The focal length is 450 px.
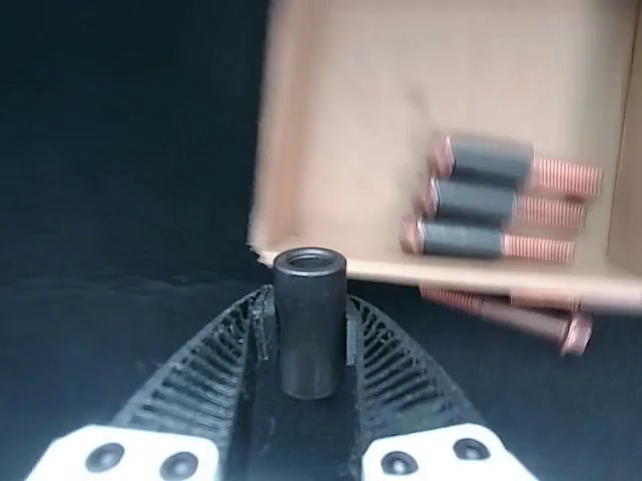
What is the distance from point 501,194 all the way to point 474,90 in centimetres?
5.1

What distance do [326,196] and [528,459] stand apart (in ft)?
0.533

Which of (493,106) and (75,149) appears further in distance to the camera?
(75,149)

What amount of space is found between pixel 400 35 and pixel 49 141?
0.224 meters

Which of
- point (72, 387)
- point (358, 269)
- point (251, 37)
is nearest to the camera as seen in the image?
point (358, 269)

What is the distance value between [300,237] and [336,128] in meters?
0.059

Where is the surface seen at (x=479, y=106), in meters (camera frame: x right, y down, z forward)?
(0.077, -0.060, 0.213)

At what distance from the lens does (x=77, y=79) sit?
0.279 metres

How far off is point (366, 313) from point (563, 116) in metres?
0.143

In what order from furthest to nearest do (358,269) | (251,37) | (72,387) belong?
(72,387), (251,37), (358,269)

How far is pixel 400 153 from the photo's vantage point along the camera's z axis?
8.88 inches

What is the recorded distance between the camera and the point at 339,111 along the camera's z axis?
231 millimetres

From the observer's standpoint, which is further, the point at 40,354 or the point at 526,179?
the point at 40,354

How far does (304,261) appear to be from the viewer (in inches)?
5.07

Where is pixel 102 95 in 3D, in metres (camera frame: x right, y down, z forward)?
(-0.128, -0.083, 0.275)

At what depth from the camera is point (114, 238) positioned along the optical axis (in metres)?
0.282

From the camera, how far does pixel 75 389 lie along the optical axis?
30.0 cm

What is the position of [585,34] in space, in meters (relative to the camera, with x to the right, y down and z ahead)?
(0.117, -0.087, 0.198)

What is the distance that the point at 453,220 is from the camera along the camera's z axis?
0.213 m

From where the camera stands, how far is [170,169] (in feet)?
0.874

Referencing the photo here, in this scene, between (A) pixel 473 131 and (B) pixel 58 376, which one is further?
(B) pixel 58 376

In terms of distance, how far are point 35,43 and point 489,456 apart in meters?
0.329

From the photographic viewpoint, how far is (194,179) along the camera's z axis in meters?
0.262
